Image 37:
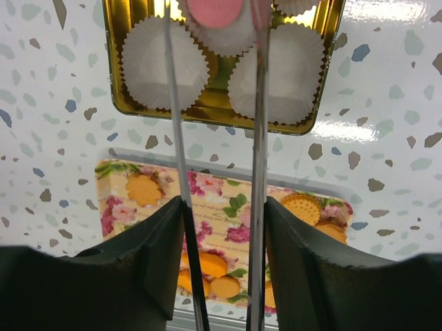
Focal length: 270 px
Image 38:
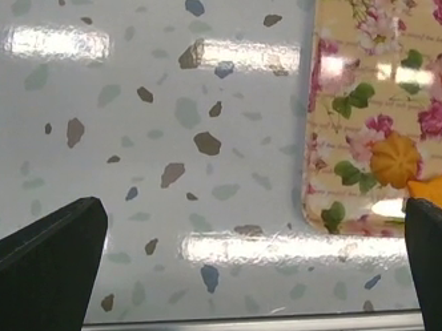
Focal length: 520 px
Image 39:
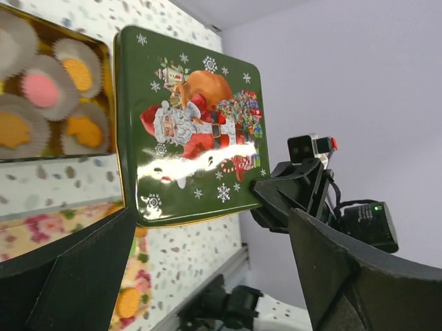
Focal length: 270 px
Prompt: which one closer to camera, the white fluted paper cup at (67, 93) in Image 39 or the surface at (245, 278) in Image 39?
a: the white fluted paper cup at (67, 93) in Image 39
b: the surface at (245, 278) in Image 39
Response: a

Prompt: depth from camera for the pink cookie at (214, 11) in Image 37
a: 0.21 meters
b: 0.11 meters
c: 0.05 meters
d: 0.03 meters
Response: a

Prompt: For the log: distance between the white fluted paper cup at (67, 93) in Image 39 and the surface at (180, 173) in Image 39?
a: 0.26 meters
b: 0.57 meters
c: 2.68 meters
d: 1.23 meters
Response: a

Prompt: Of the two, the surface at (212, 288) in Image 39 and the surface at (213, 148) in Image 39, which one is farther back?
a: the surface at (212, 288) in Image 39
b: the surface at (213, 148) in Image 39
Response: a

